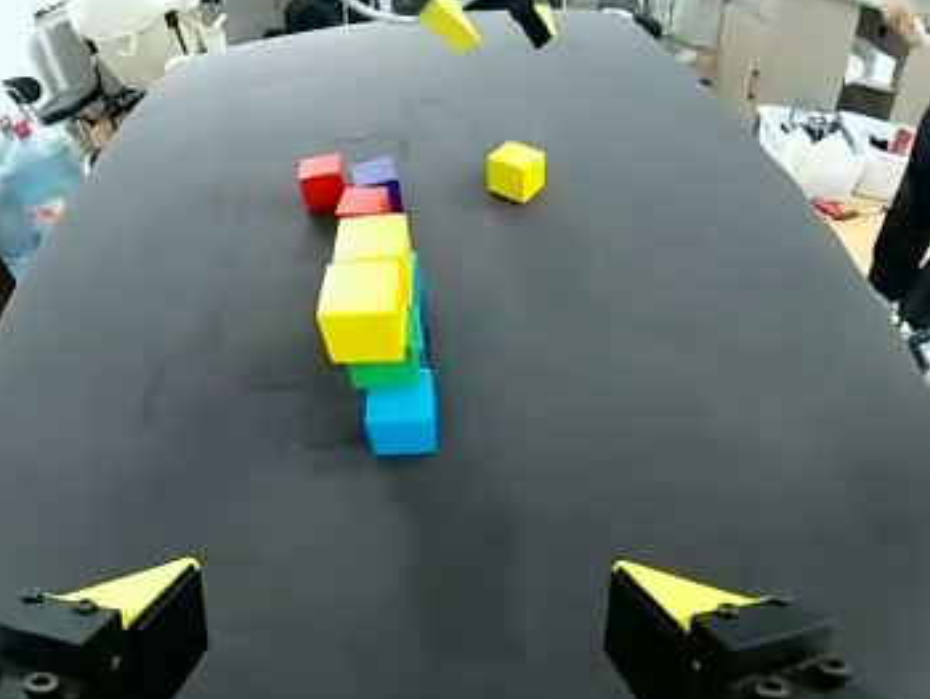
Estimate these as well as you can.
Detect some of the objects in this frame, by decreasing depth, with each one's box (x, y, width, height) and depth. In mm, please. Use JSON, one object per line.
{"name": "office chair", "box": [93, 11, 133, 85], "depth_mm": 1664}
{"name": "red cube", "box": [298, 154, 50, 59], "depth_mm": 384}
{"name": "purple cube", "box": [351, 157, 53, 56], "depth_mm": 373}
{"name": "yellow cube", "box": [486, 141, 59, 64], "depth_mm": 365}
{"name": "red cube", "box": [335, 186, 56, 32], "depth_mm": 353}
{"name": "blue cube", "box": [364, 369, 74, 88], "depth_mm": 248}
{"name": "green cube", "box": [348, 303, 77, 88], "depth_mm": 245}
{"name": "yellow cube", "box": [332, 213, 83, 93], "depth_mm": 234}
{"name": "yellow cube", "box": [316, 260, 93, 104], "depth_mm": 209}

